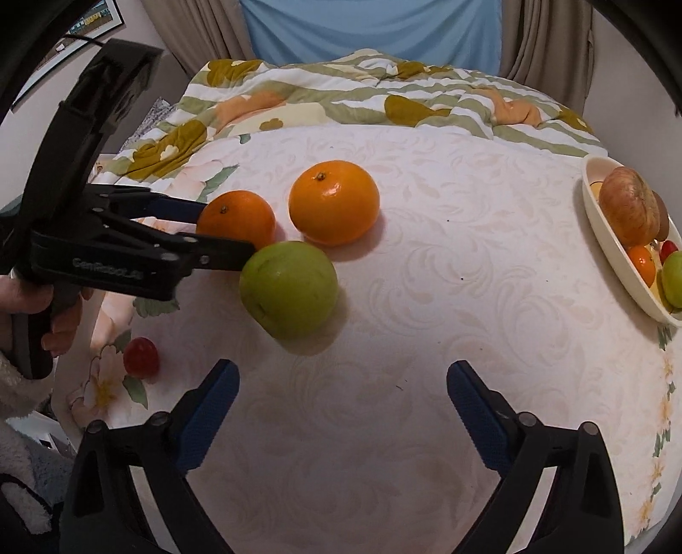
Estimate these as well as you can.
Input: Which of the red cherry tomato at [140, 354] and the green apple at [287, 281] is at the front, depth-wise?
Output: The green apple.
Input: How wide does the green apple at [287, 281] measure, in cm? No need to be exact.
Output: 5 cm.
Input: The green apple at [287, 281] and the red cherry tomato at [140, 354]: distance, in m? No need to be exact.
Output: 0.13 m.
